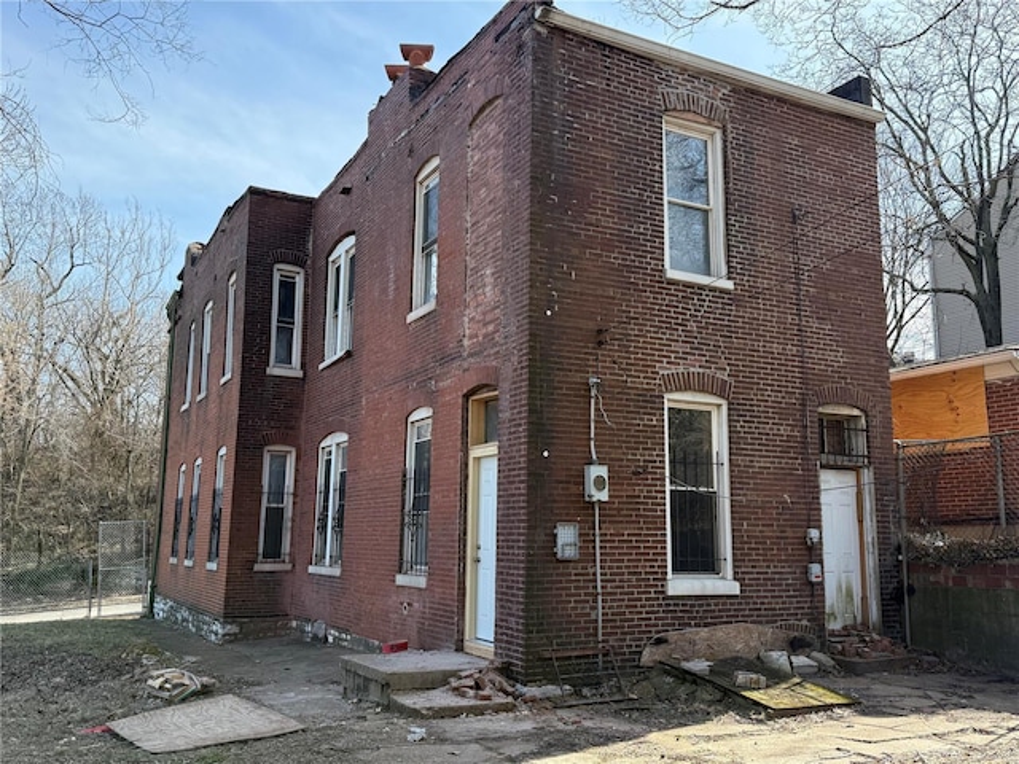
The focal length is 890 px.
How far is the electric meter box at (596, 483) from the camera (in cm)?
908.6
